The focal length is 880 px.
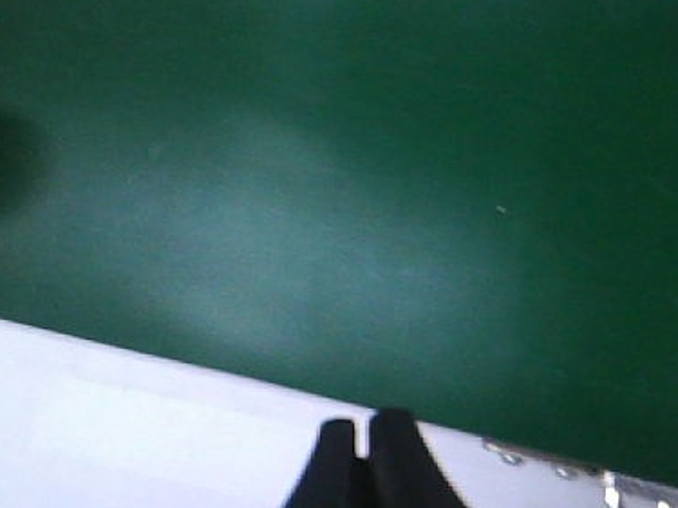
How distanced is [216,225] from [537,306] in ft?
0.34

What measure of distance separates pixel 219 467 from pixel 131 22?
165mm

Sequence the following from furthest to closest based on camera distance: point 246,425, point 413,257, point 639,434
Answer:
1. point 246,425
2. point 413,257
3. point 639,434

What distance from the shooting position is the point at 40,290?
288mm

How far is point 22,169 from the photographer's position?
297 millimetres

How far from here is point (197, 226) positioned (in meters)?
0.28

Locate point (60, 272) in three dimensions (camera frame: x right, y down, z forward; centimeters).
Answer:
(-8.9, 0.6, 28.8)

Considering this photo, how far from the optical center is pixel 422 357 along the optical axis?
0.27 meters

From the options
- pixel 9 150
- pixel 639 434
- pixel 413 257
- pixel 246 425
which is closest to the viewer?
pixel 639 434

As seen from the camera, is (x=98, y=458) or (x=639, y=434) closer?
(x=639, y=434)

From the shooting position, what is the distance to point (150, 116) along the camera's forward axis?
29.4 centimetres

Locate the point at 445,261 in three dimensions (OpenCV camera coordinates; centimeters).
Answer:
(3.3, 0.2, 27.0)

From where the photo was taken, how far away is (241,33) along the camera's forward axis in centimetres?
29.4

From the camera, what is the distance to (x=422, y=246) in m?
0.27

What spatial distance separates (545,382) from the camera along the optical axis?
0.845 ft

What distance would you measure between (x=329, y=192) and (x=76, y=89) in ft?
0.31

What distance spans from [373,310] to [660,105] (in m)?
0.11

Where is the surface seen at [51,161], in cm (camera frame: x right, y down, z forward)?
(-9.5, -3.0, 29.6)

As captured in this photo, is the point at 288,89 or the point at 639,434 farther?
the point at 288,89

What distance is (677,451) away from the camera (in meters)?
0.25

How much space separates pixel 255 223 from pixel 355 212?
1.26 inches

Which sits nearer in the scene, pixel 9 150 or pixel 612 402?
pixel 612 402

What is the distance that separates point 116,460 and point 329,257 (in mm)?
134
